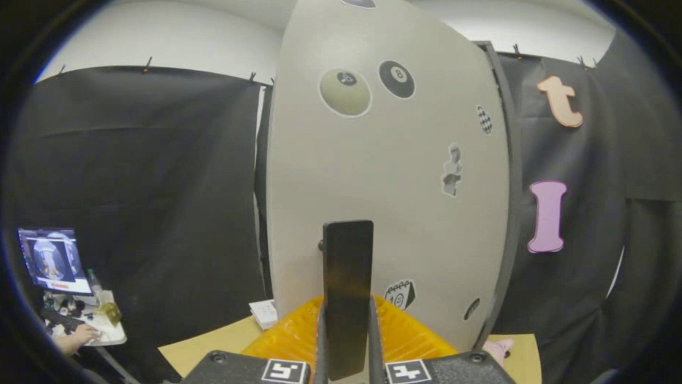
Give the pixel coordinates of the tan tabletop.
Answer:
[205,350]

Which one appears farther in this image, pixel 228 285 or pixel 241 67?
pixel 241 67

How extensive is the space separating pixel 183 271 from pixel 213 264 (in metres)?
0.169

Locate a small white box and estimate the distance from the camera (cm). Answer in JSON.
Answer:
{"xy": [264, 313], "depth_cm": 71.6}

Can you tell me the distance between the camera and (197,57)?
1118mm

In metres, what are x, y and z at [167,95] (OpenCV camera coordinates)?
(-0.861, -0.582, 0.860)

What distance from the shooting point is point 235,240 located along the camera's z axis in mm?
1142

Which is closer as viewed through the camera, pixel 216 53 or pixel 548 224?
pixel 548 224

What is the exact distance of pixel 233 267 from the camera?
111.1 cm

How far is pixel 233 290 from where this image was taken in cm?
108.6

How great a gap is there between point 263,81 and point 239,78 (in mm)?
169

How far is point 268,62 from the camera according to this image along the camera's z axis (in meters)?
1.666

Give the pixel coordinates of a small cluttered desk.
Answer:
[110, 334]

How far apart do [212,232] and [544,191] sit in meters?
1.491

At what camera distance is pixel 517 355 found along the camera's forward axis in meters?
0.404

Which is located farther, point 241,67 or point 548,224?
point 241,67

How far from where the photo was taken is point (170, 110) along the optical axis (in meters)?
0.889

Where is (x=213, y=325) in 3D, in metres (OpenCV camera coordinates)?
(-0.705, 0.803, 0.961)

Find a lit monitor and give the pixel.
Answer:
(52, 259)

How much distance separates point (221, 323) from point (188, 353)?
1.829ft

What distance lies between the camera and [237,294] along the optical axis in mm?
1099
